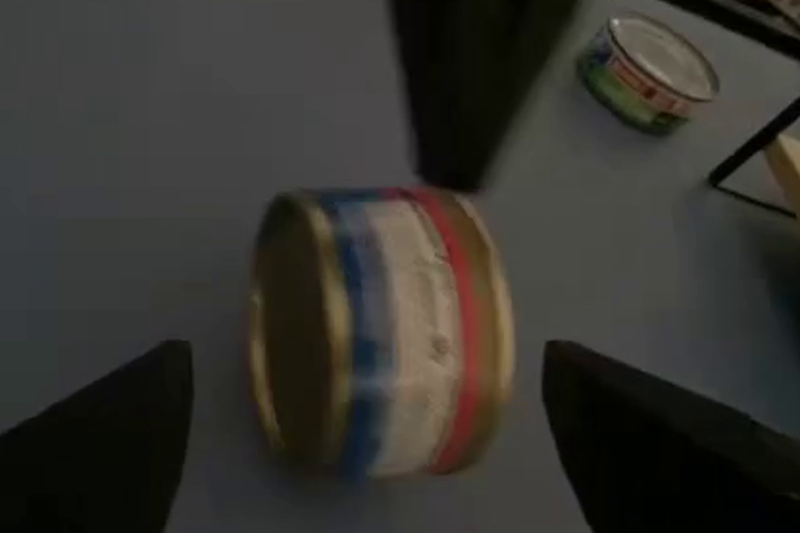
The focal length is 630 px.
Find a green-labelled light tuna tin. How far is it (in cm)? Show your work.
Pixel: (647, 74)
Opposite edges: (598, 32), (691, 110)
Apparent span = √((691 − 598)² + (110 − 32)²) = 121 px
True span ≈ 7.4 cm
Distance = focal length × true span ÷ apparent span = 630 × 7.4 ÷ 121 = 38.5 cm
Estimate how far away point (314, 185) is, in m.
0.27
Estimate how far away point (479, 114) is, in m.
0.11
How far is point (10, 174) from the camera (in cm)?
22.2
